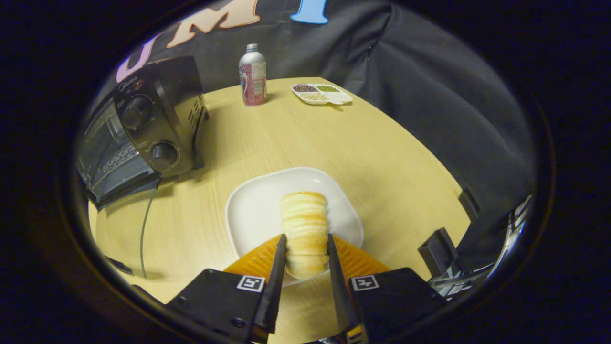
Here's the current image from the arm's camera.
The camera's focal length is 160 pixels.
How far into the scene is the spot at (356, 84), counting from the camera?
66.9 cm
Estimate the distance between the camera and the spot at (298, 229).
14.4 cm
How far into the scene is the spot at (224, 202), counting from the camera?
18.1 cm
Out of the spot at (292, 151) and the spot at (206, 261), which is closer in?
The spot at (206, 261)
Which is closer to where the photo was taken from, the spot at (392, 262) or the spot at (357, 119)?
The spot at (392, 262)
